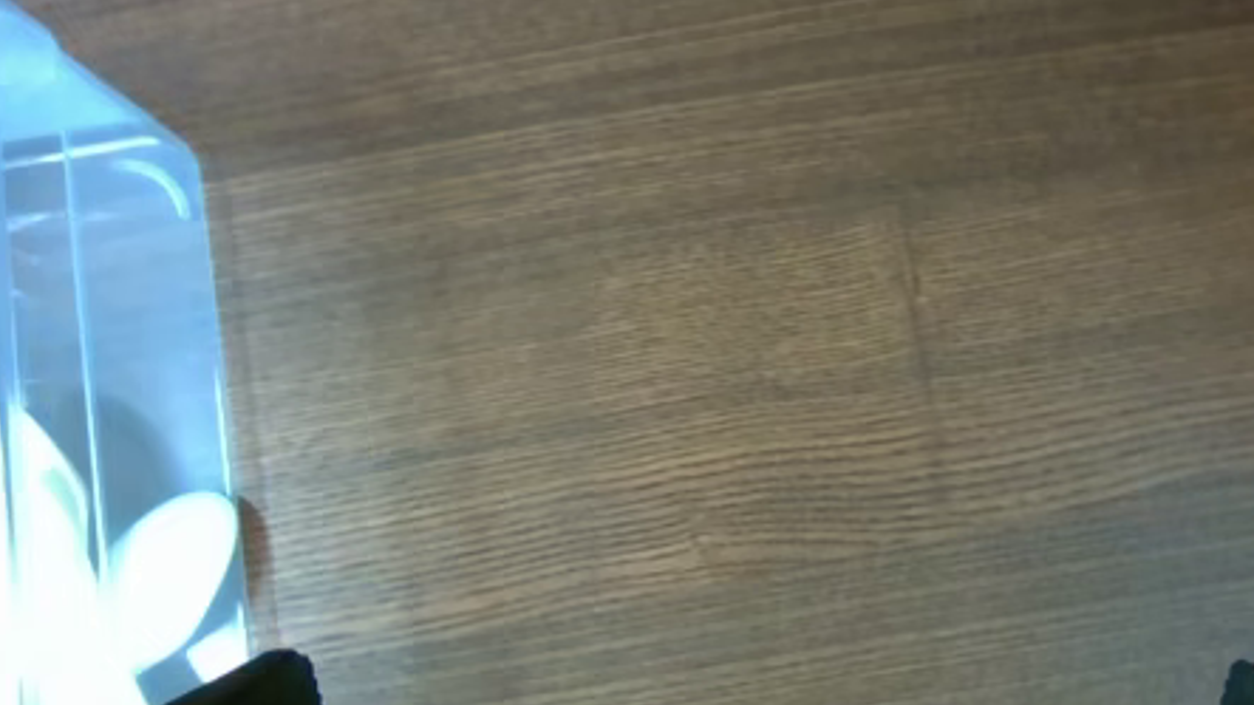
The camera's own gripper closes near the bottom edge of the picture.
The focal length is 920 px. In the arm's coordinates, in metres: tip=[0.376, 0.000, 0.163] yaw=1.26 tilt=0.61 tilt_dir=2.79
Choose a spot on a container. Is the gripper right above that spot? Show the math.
Container: pixel (55, 607)
Spot straight below the gripper: (751, 595)
Error right in the picture: about -0.184 m
Error up in the picture: about -0.003 m
Picture right, in the arm's axes = (cos(yaw), sin(yaw)) = (cos(1.26), sin(1.26)) = (0.306, 0.952)
Picture up, in the arm's axes = (-sin(yaw), cos(yaw)) = (-0.952, 0.306)
Move = error right * picture right + error up * picture up = -0.184 * (0.306, 0.952) + (-0.003) * (-0.952, 0.306) = (-0.053, -0.176) m
New position = tip + move = (0.376, 0.000) + (-0.053, -0.176) = (0.323, -0.176) m
Distance to move = sqrt((-0.053)^2 + (-0.176)^2) = 0.184 m
Lined up (within 0.02 m)? 0.184 >= 0.02, so no
